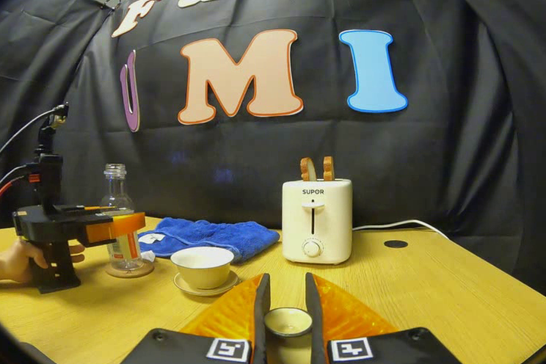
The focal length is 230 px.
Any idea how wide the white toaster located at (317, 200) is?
approximately 129 millimeters

